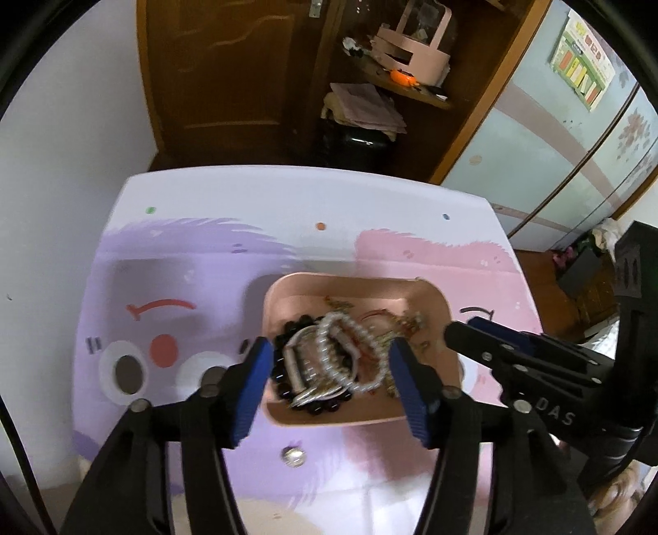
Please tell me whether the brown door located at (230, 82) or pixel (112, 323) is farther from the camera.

the brown door located at (230, 82)

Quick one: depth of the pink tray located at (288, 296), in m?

0.250 m

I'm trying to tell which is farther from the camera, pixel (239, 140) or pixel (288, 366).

pixel (239, 140)

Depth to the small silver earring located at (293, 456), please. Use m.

0.183 m

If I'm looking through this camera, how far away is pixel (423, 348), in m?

0.254 m

